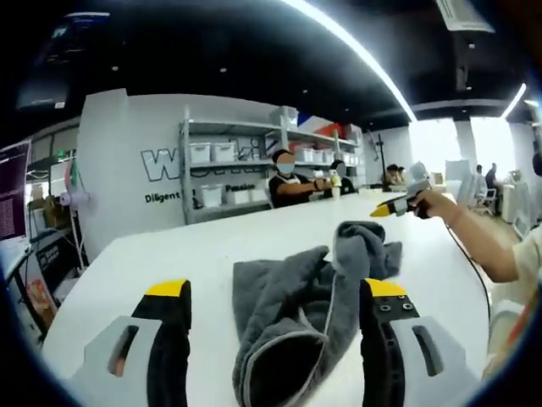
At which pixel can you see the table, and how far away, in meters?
(170, 254), 0.490 meters

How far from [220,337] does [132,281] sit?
29.6 cm

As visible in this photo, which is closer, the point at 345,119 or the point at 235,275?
the point at 235,275

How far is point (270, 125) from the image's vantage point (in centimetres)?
259.0

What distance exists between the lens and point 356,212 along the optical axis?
0.899m

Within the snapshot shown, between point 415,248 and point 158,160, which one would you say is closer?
point 415,248

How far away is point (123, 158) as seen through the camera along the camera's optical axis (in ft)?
5.814

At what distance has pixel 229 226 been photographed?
0.845 meters

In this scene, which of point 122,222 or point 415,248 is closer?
point 415,248

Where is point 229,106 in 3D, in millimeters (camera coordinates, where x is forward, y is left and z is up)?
(2787, 799, 1705)

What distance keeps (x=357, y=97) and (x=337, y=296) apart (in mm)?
4376

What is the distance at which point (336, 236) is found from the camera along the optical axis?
0.378m

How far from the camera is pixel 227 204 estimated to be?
2.335 m

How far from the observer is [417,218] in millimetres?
607

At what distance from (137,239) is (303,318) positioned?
32.98 inches

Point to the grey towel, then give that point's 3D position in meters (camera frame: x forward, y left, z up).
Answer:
(300,309), at (0.216, -0.036, -0.148)

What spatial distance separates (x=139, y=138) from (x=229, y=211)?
1.836 meters

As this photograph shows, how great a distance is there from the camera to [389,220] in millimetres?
650

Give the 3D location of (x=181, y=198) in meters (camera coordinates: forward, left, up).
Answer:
(2.393, 1.358, 0.060)
